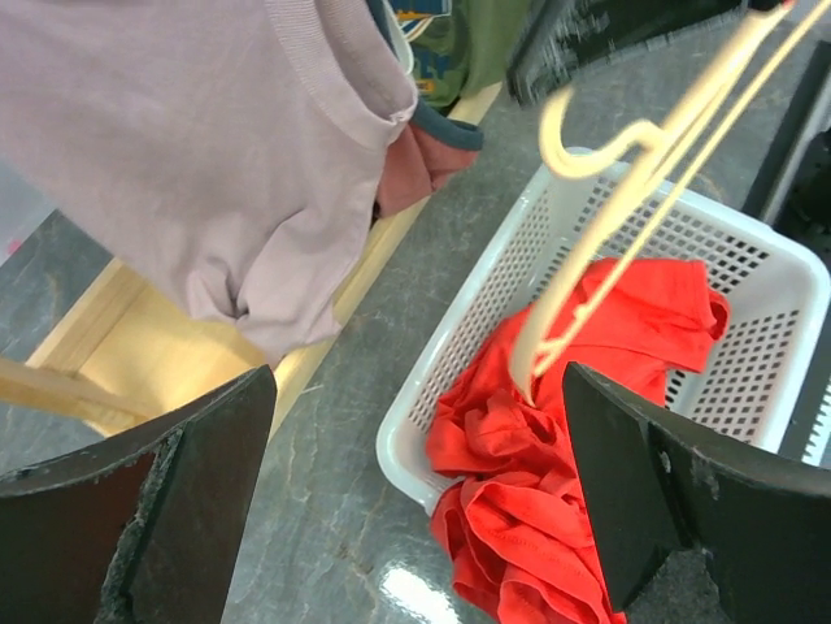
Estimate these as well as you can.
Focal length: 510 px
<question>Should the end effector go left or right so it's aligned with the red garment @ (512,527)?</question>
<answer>right</answer>
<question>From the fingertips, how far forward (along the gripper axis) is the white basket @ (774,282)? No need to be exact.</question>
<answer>0.23m</answer>
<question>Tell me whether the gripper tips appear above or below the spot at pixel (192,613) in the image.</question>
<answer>above</answer>
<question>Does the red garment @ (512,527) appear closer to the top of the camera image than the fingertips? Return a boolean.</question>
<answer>false</answer>
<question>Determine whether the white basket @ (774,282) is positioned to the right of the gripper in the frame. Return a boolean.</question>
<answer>true</answer>
